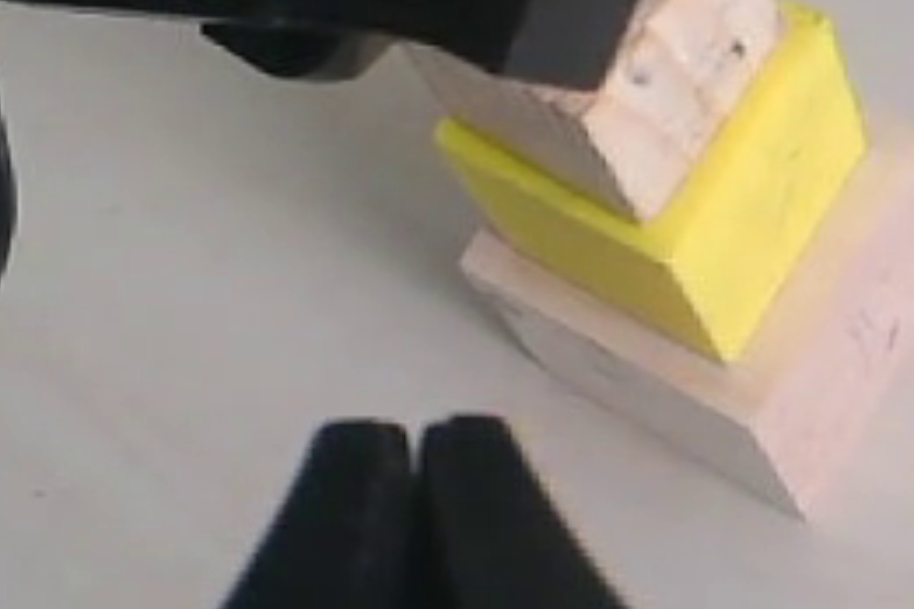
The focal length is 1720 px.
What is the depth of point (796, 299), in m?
0.381
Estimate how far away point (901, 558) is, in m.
0.425
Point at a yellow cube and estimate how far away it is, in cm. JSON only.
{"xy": [698, 274], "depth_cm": 34.5}
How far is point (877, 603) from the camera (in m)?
0.422
